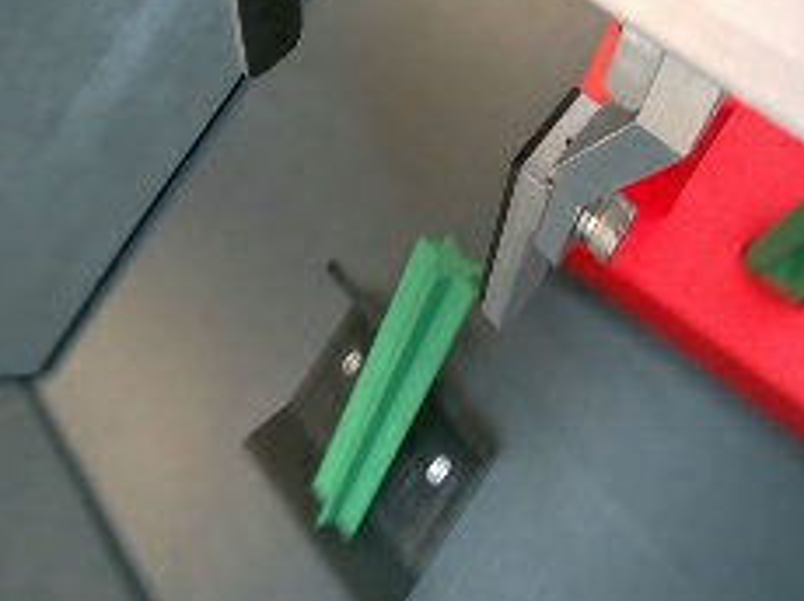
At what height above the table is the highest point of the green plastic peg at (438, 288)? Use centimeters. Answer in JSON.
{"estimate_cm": 11.5}

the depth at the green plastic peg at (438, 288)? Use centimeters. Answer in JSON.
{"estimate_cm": 25.8}

